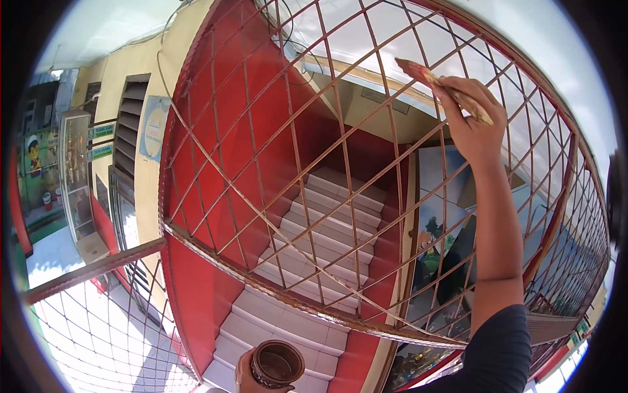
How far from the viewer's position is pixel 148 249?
496mm

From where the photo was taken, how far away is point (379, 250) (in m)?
2.837

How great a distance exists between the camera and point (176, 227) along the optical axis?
59.9cm

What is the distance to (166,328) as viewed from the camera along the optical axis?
40.69 inches

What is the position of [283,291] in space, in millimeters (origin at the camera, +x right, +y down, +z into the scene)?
(-94, 271, 555)

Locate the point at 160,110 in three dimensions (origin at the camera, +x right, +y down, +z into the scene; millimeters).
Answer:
(-584, -341, 533)

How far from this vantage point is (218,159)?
500 millimetres

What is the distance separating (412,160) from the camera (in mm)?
2539

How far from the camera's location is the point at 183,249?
0.941 metres

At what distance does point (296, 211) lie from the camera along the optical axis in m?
3.091

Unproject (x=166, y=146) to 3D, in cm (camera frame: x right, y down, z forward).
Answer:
(-49.0, -17.8, 51.4)

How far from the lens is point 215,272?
3.983 ft
